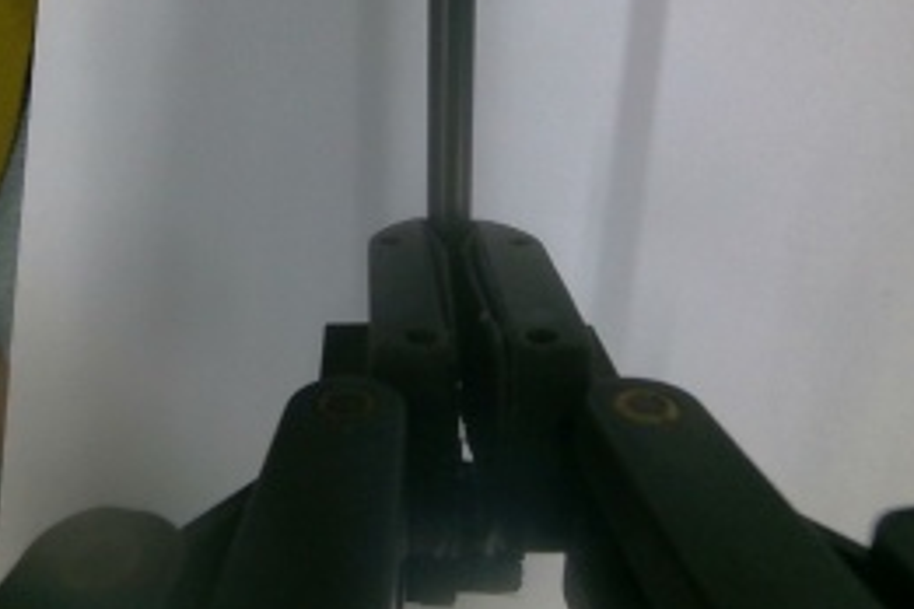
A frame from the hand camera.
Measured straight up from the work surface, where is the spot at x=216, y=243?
Its height is 0.0 in.

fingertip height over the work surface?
The drop is 1.8 in.

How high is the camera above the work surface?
The camera is at 6.1 in.

